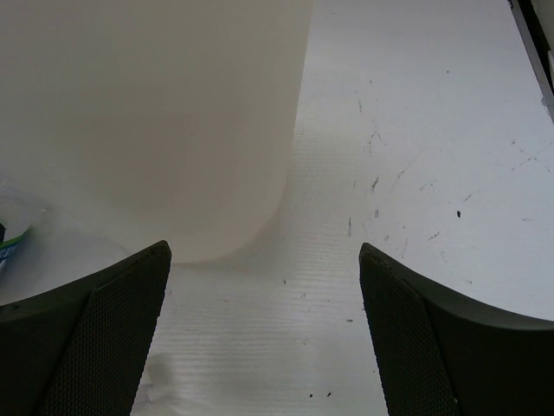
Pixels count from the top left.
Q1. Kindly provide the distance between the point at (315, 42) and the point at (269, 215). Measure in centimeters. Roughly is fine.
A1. Roughly 19 cm

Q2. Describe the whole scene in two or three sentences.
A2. A whitish surface covered in dark scratches and specks fills most of the view, and a large, plain, pale object with a rounded corner takes up the upper left. Two dark gripper fingers reach in from the bottom corners with nothing held between them. At the left edge there is part of something clear and shiny with a bit of green and blue, and a dark strip runs along the upper right edge.

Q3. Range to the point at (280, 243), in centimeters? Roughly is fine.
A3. Roughly 25 cm

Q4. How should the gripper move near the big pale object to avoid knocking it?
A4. Slowly, keeping clear of its side.

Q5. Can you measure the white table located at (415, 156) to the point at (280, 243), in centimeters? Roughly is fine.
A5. Roughly 14 cm

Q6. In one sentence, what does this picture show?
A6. A close-up view between two dark gripper fingers of a scuffed white surface, with a large, smooth, pale object filling the upper left.

